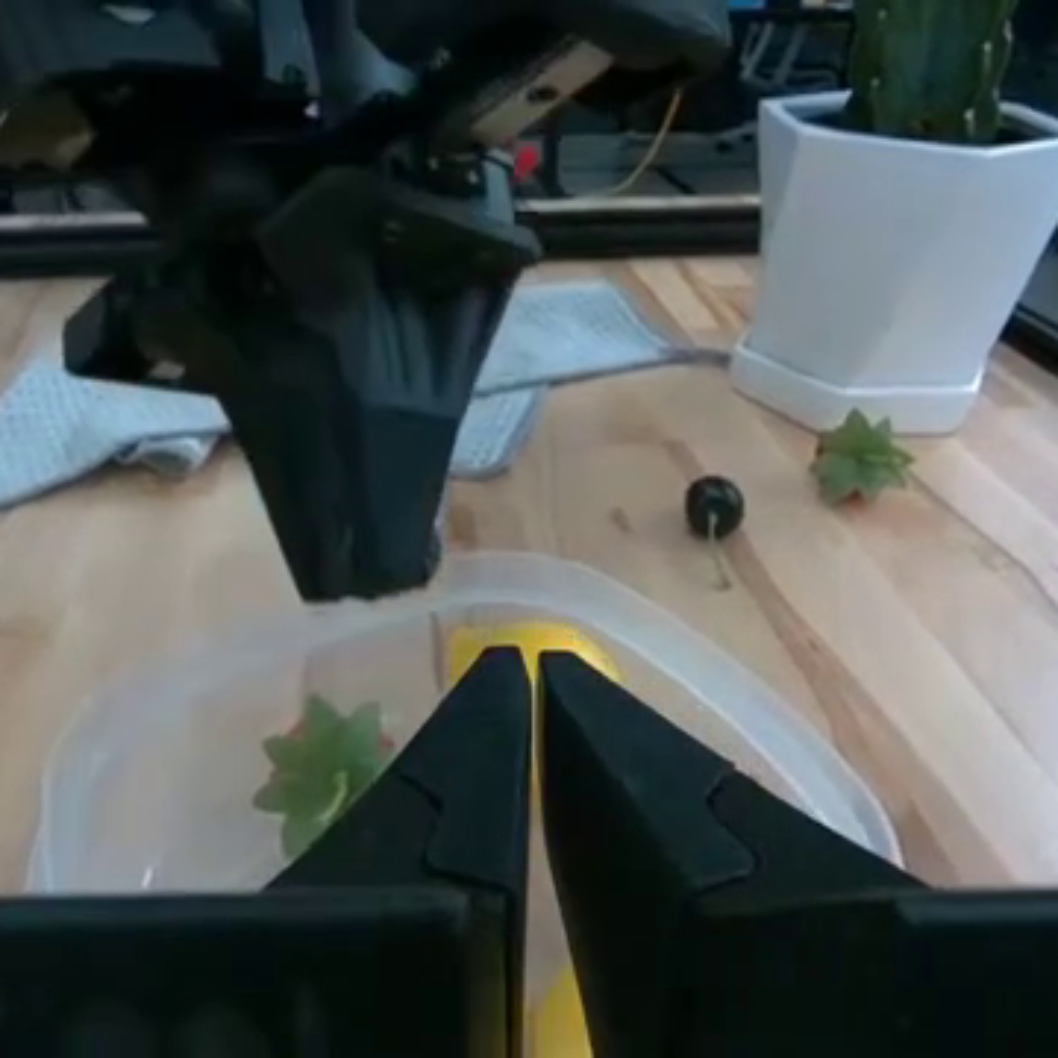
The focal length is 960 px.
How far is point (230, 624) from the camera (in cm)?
34.6
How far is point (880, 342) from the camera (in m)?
0.446
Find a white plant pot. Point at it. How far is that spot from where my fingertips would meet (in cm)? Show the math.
Where the fingertips would meet: at (556, 689), depth ≈ 10.9 cm
White plant pot: at (909, 224), depth ≈ 41.1 cm
Forward = object depth - fingertip depth = 41.1 - 10.9 = 30.2 cm
Right of the fingertips ≈ 18.2 cm
Down from the fingertips ≈ -14.8 cm
Total distance = √(forward² + right² + down²) = √(30.2² + 18.2² + (-14.8)²) = 38.2 cm
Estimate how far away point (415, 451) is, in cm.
19.5
